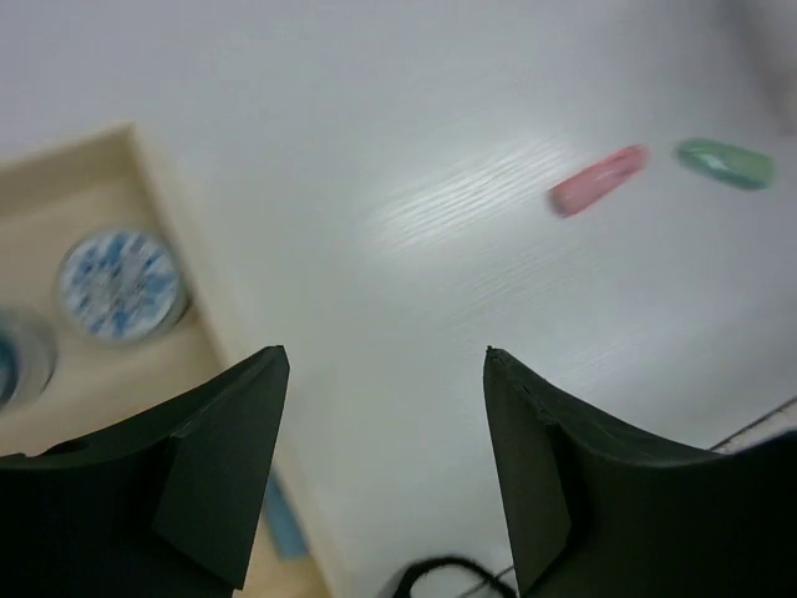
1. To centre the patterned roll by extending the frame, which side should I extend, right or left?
left
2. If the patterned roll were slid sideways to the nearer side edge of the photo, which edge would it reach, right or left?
left
